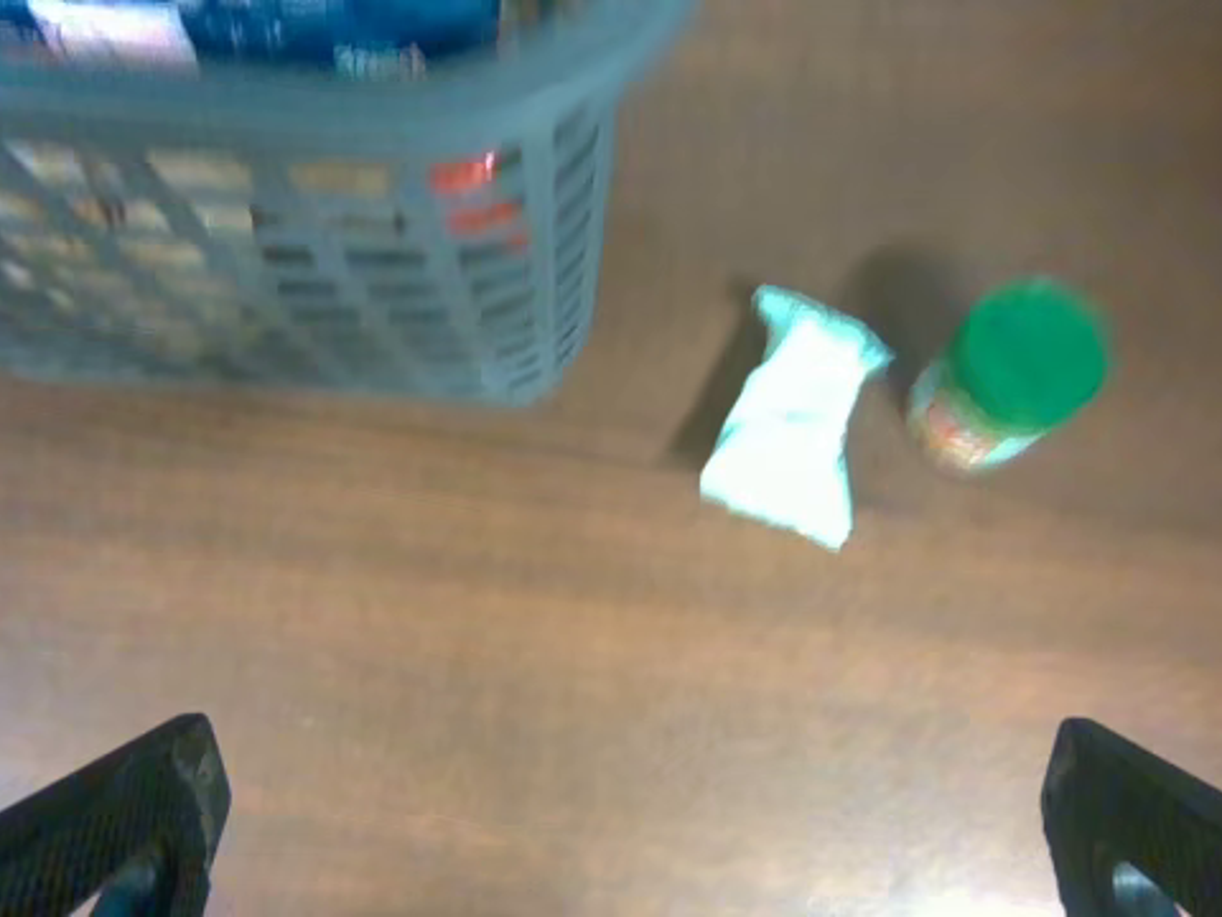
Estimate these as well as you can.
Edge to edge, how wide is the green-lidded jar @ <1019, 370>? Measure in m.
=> 0.060 m
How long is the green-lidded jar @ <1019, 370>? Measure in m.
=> 0.100 m
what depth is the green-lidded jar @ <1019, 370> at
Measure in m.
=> 0.364 m
